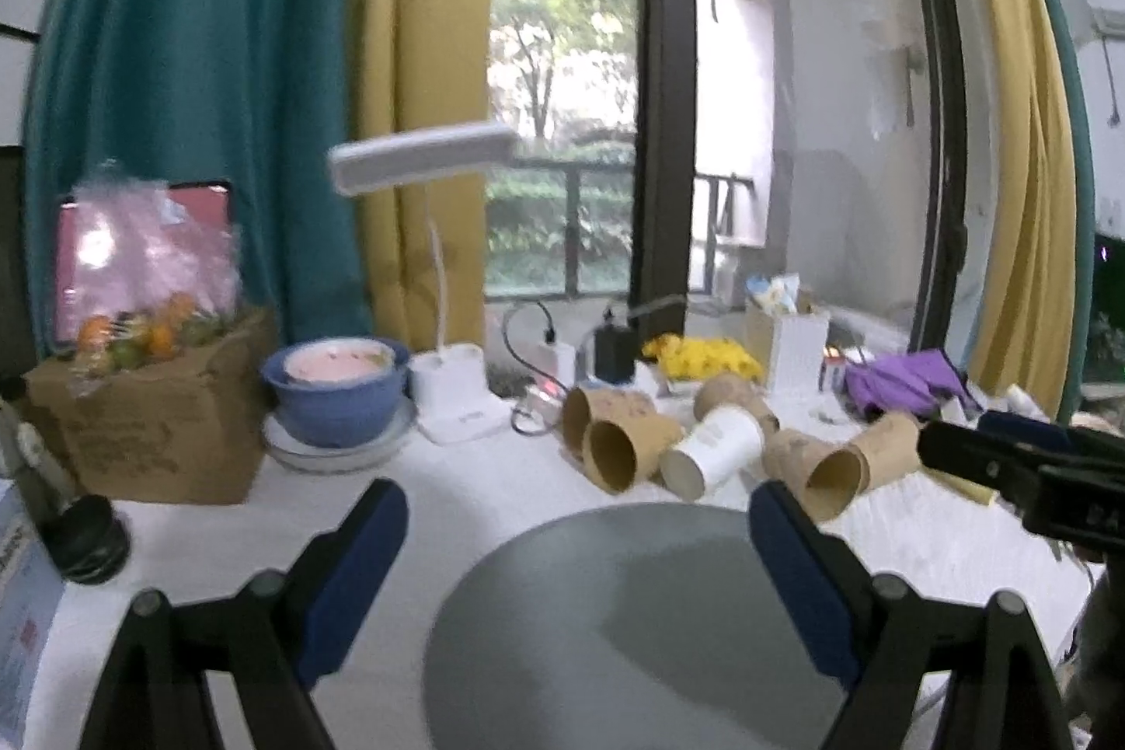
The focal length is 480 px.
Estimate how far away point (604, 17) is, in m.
0.581
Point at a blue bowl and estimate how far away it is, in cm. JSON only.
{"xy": [337, 395], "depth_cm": 39.5}
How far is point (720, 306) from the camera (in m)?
0.770
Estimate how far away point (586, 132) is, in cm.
64.6
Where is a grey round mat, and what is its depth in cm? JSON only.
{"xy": [632, 643], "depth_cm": 25.7}
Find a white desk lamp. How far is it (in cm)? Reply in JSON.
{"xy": [453, 392], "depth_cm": 52.3}
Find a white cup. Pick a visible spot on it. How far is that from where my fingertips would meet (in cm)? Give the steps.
Where the fingertips would meet: at (574, 483), depth ≈ 13.1 cm
White cup: at (713, 449), depth ≈ 39.7 cm
Ahead = object depth − fingertip depth = 39.7 − 13.1 = 26.6 cm
Right of the fingertips ≈ 12.0 cm
Down from the fingertips ≈ 4.3 cm
Total distance = √(ahead² + right² + down²) = √(26.6² + 12.0² + 4.3²) = 29.5 cm
